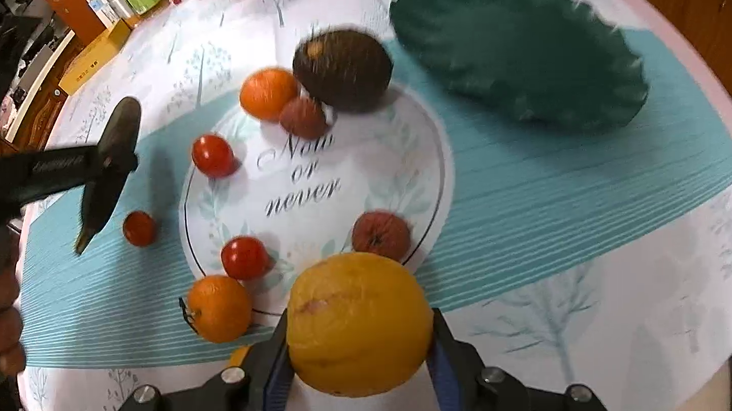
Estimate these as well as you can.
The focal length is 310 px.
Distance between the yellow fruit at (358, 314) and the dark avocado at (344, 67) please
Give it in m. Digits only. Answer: 0.14
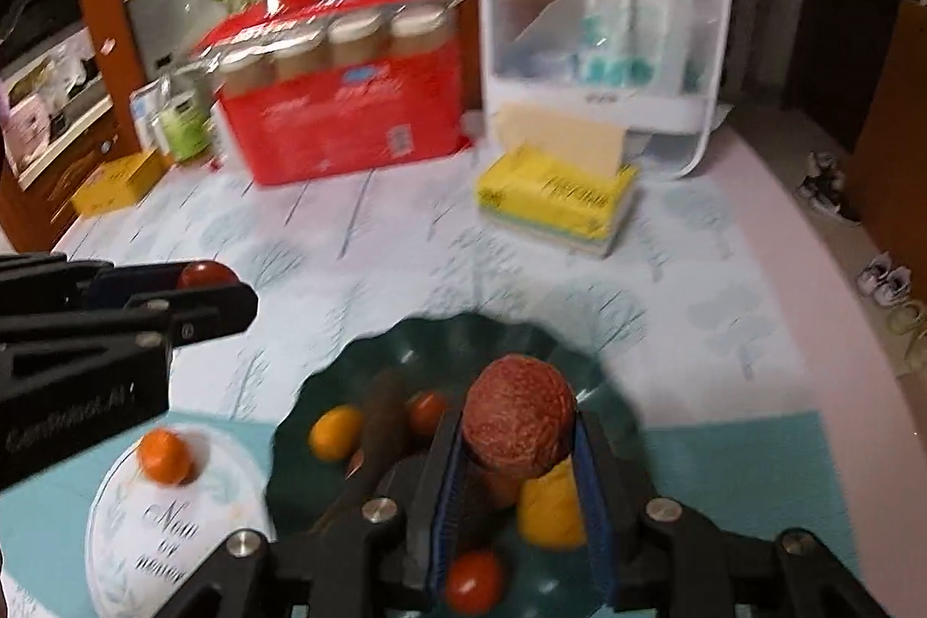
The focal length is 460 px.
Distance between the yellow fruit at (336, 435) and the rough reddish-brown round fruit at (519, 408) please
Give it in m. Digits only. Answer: 0.20
